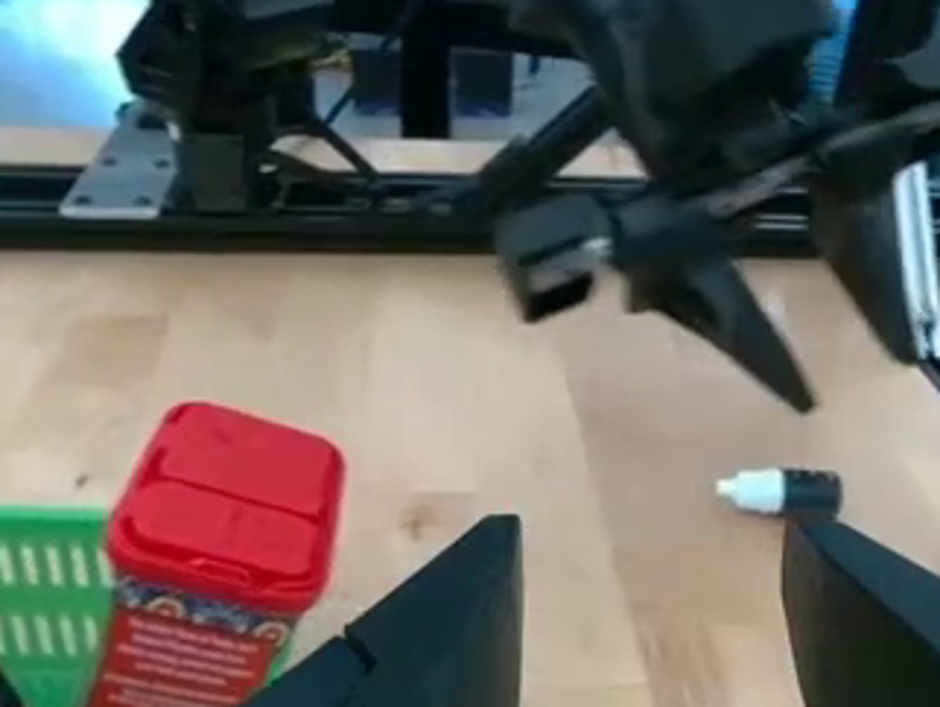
<question>fingertips to the tiny white bottle under 5 inches?</question>
<answer>No.</answer>
